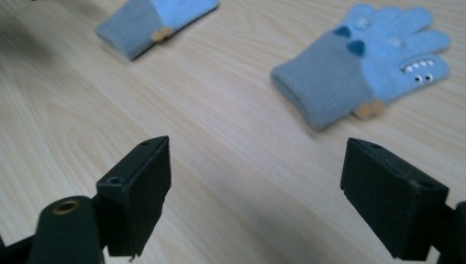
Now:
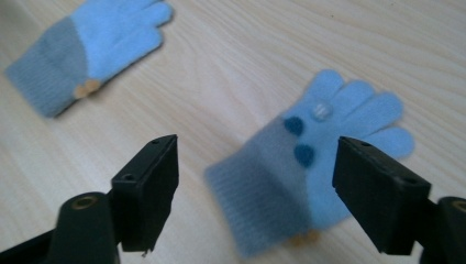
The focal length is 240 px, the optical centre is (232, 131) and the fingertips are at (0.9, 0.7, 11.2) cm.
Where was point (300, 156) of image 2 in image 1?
[353, 48]
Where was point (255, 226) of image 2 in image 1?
[326, 98]
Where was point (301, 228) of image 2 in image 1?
[366, 98]
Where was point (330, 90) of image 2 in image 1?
[366, 13]
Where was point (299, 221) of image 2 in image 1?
[363, 92]
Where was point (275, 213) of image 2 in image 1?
[341, 88]
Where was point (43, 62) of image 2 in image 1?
[126, 19]
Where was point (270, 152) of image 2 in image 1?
[326, 50]
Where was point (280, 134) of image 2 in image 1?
[332, 39]
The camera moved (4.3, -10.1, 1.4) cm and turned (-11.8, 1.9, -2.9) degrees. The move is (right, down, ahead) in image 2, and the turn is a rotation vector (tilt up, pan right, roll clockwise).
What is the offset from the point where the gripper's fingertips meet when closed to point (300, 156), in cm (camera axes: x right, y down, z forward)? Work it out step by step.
Match in image 1: (353, 48)
Lens distortion: small
Corrected for the turn = (353, 48) rotated by (11.8, -1.9, 2.9) degrees = (360, -4)
Parallax in y = -4 − 156 = -160 px
Pixels from centre = -4 − 131 = -135 px
Depth = (focal length × move down − pixels from centre × move ahead) ÷ parallax = (240 × (-10.1) − (-135) × 1.4) ÷ (-160) = (-2424 − (-189)) ÷ (-160) = -2235 ÷ (-160) = 14.0 cm
Right of the camera = (x − centre x) × depth ÷ focal length = (300 − 232) × 14.0 ÷ 240 = 4.0 cm
Down from the camera = (y − centre y) × depth ÷ focal length = (156 − 131) × 14.0 ÷ 240 = 1.5 cm
From the fingertips = (right, down, depth) − fingertips = (4.0, 1.5, 14.0) − (0.9, 0.7, 11.2) = (3.1, 0.8, 2.8) cm
Would the fingertips close on that exact spot? no
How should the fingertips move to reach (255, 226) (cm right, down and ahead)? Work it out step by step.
Match in image 1: (326, 98)
Lens distortion: small
Corrected for the turn = (326, 98) rotated by (11.8, -1.9, 2.9) degrees = (324, 51)
Parallax in y = 51 − 226 = -175 px
Pixels from centre = 51 − 131 = -80 px
Depth = (focal length × move down − pixels from centre × move ahead) ÷ parallax = (240 × (-10.1) − (-80) × 1.4) ÷ (-175) = (-2424 − (-112)) ÷ (-175) = -2312 ÷ (-175) = 13.2 cm
Right of the camera = (x − centre x) × depth ÷ focal length = (255 − 232) × 13.2 ÷ 240 = 1.3 cm
Down from the camera = (y − centre y) × depth ÷ focal length = (226 − 131) × 13.2 ÷ 240 = 5.2 cm
From the fingertips = (right, down, depth) − fingertips = (1.3, 5.2, 13.2) − (0.9, 0.7, 11.2) = (0.4, 4.5, 2.0) cm
Would the fingertips close on that exact spot? no
